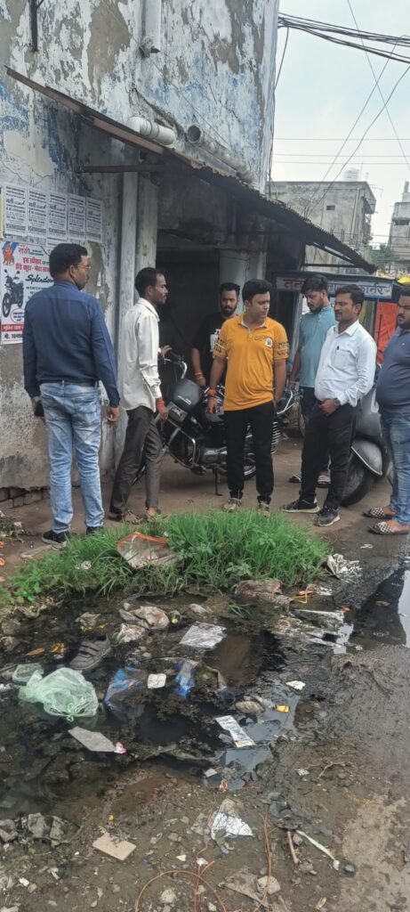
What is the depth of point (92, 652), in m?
3.24
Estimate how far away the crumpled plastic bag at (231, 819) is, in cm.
215.0
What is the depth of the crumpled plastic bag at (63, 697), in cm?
282.8
